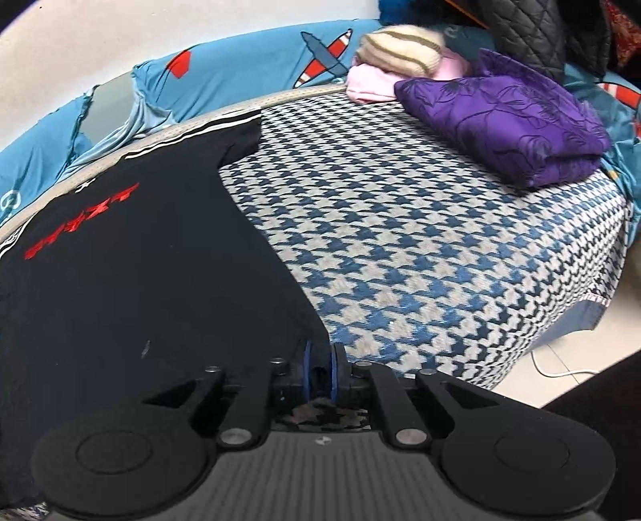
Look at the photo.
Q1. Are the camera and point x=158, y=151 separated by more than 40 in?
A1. nope

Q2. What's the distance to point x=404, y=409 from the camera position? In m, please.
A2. 0.07 m from the camera.

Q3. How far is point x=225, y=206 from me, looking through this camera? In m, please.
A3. Maybe 0.27 m.

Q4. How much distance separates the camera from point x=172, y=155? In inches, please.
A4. 15 in.

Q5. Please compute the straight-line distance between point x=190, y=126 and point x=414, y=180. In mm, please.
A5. 428 mm or so.

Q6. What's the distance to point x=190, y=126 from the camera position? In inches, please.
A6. Maybe 18 in.

